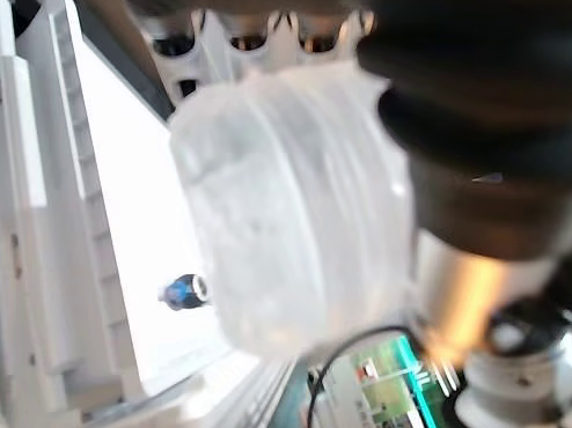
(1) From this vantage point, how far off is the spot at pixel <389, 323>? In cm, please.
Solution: 13.4 cm
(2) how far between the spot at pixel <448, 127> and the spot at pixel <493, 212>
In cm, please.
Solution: 2.1 cm
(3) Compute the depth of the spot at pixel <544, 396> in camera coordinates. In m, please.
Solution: 0.161 m
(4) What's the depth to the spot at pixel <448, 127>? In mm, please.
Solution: 63 mm
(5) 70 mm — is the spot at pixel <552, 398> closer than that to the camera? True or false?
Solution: False
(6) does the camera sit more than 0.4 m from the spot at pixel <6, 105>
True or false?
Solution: False
